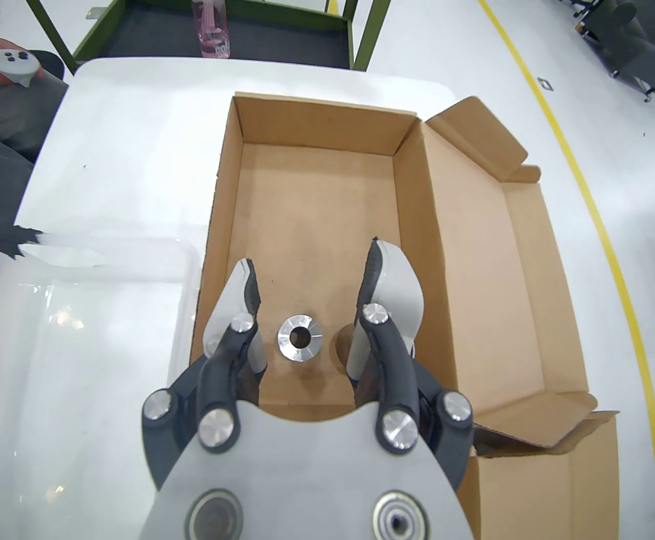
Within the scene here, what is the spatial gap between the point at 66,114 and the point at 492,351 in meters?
0.596

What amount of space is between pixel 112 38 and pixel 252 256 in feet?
2.666

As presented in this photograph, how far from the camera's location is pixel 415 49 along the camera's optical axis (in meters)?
1.456

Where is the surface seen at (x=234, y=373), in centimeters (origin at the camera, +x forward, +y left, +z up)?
(7.3, 2.6, -3.4)

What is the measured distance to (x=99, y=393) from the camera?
220 mm

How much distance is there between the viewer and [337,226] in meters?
0.296

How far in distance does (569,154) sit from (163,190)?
213.2 cm

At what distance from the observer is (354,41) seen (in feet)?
3.653

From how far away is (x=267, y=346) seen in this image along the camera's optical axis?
248 millimetres

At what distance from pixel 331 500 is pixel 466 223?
0.286 meters

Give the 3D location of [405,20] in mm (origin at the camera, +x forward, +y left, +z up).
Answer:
(1547, -578, 1632)

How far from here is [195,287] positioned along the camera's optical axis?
17.1 centimetres

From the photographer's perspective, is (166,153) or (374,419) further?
(166,153)

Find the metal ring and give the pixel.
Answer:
[299,338]

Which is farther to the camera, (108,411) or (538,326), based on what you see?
(538,326)

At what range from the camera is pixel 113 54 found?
562mm

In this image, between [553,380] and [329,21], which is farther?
[329,21]

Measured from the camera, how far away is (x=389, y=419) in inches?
2.25
